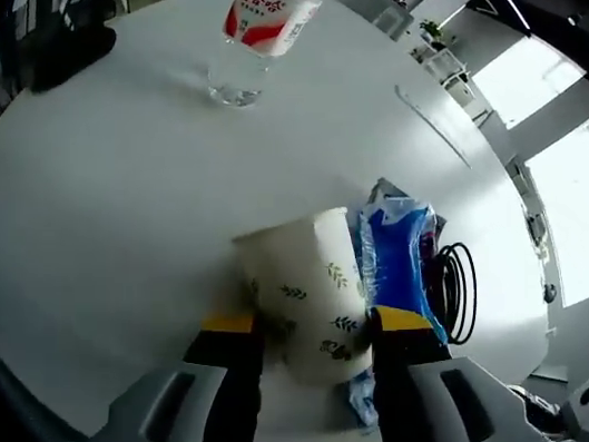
Input: Estimate depth: the blue plastic packet at (398, 272). A rough figure will do. Answer in a sentence.
Output: From the look of it, the blue plastic packet at (398, 272) is 16 cm from the camera.
Input: Where along the depth axis is the white paper cup at (313, 297), counting from the camera? A rough figure will do. Answer in a sentence.
Output: The white paper cup at (313, 297) sits 9 cm from the camera.
Input: Compute the depth of the point at (343, 36) in camera coordinates. A rough figure will do. Answer in a sentence.
Output: The estimated depth of the point at (343, 36) from the camera is 40 cm.
Input: How far does the point at (386, 209) lie from the point of view of this shot? A rough figure will do. Answer in a sentence.
Output: The distance from the camera to the point at (386, 209) comes out to 17 cm.
Input: What's the distance from my viewpoint to the point at (516, 259)? A rough figure will do. Answer in a sentence.
Output: The z-distance from the camera to the point at (516, 259) is 47 cm.
Input: Which is closer: the point at (335, 173), the point at (411, 119)? Answer in a sentence.
Output: Looking at the point at (335, 173) and the point at (411, 119), what sits nearer the lens is the point at (335, 173).
Input: whats closer to the camera the point at (321, 30) or the point at (401, 145)
Answer in a sentence.
Output: For the point at (321, 30) versus the point at (401, 145), closer to the camera is the point at (401, 145).
